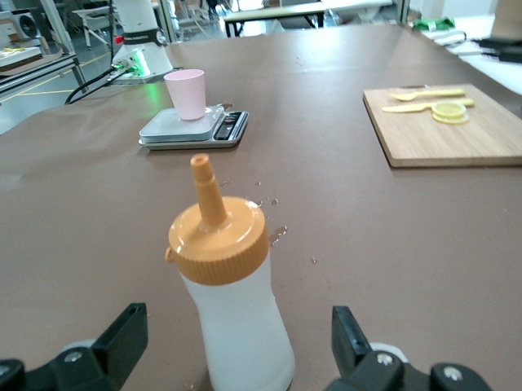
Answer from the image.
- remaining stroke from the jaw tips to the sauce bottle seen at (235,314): 1.1 cm
